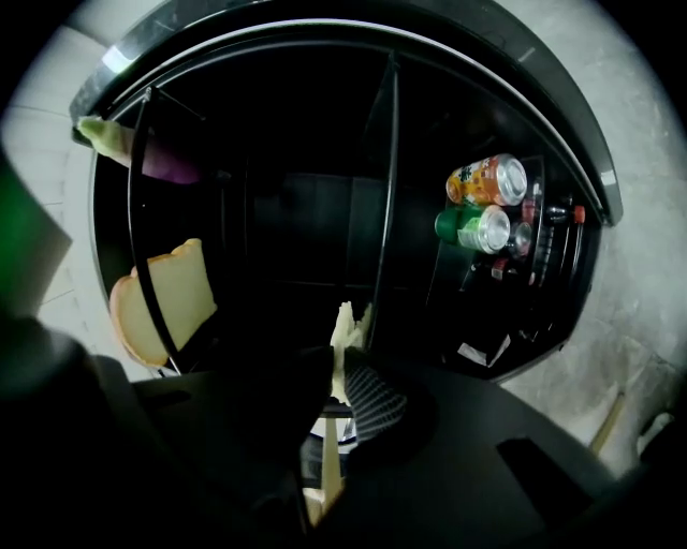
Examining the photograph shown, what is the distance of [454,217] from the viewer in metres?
0.208

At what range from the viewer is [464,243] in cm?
19.8

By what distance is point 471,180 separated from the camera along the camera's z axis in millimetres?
166

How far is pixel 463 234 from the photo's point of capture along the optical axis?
19.2 cm

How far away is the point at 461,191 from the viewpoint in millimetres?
192

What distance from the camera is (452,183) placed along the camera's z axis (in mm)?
204

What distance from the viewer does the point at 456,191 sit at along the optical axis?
0.201m
